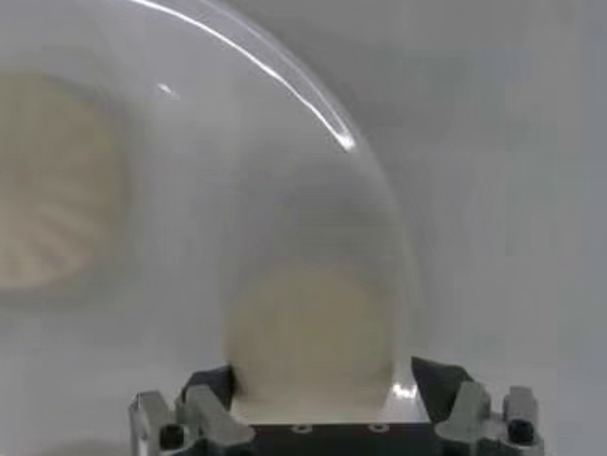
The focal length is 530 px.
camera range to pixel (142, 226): 22.5 centimetres
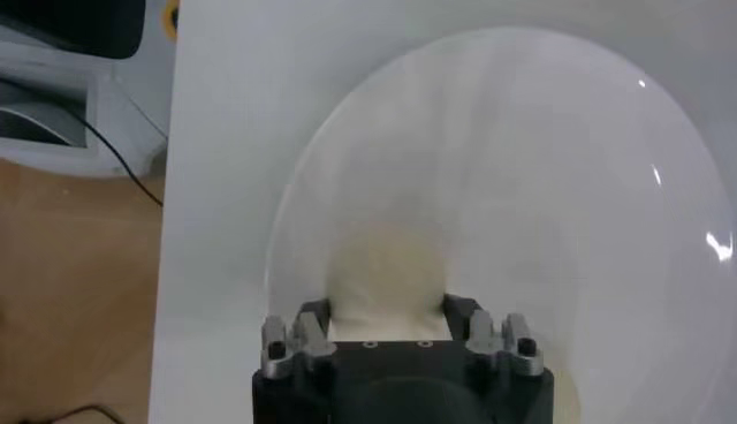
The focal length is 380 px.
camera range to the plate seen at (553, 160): 25.5 centimetres
